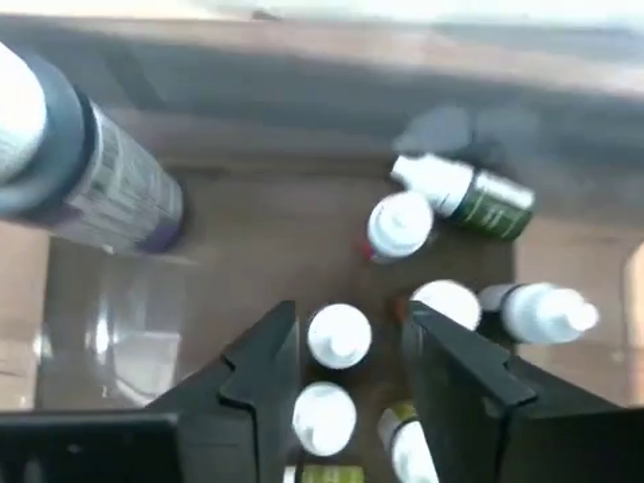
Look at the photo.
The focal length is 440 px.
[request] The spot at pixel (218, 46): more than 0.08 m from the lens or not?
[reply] Yes.
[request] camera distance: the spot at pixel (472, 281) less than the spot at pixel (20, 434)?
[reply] No.
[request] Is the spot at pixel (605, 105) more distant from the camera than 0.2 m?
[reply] No.
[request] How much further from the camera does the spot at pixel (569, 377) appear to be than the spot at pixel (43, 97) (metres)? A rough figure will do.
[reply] 0.08 m.
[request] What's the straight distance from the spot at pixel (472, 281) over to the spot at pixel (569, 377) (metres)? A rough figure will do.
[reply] 0.05 m.
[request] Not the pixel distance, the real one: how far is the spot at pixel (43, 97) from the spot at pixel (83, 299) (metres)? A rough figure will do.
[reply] 0.10 m.
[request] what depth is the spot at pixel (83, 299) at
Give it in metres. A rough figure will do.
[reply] 0.16 m.
